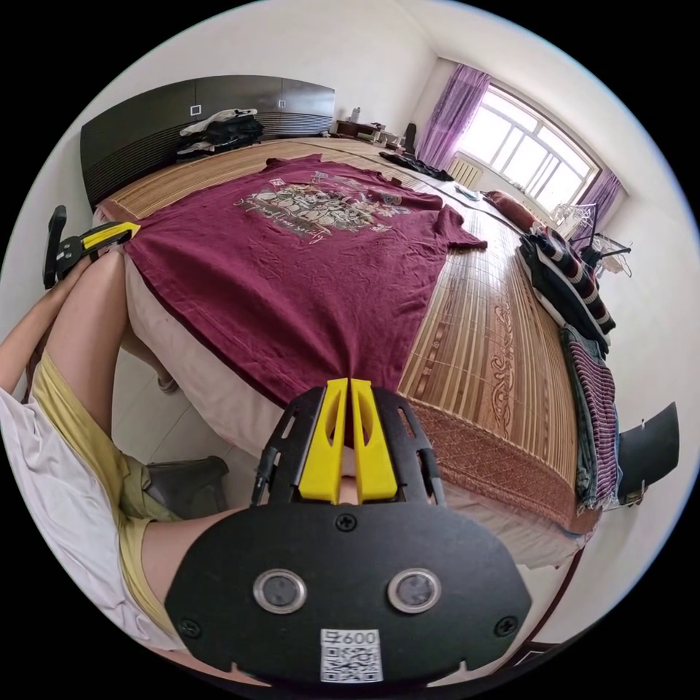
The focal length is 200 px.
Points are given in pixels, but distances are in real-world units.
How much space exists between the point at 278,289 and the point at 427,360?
25.6 centimetres

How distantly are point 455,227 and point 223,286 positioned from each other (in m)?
0.778

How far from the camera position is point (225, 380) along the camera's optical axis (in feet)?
0.849

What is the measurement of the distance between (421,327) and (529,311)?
0.355 meters

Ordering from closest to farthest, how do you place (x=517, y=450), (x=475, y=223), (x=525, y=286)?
(x=517, y=450) → (x=525, y=286) → (x=475, y=223)

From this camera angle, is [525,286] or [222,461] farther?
[222,461]

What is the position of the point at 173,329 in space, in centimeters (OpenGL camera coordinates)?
(-29.1, 4.5, -26.0)

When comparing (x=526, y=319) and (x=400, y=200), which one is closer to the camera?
(x=526, y=319)

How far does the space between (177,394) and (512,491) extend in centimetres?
133.4

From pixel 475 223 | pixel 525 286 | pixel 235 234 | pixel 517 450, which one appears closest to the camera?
pixel 517 450

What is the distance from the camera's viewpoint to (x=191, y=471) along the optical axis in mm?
565

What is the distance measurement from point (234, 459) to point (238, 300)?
906 mm

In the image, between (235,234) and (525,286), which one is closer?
(235,234)

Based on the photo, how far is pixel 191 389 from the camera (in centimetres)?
29.9

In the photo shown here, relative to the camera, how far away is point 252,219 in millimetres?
373

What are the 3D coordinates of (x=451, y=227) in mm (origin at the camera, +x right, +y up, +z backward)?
(364, 466, -600)

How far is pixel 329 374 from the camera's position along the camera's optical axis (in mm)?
257

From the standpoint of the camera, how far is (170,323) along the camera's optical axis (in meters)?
0.260

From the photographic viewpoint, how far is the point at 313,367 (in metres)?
0.256

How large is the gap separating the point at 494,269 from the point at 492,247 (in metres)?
0.201

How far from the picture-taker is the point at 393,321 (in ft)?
1.065

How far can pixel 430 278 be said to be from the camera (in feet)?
1.371

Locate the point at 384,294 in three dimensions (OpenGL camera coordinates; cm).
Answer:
(6.0, 11.0, -34.9)
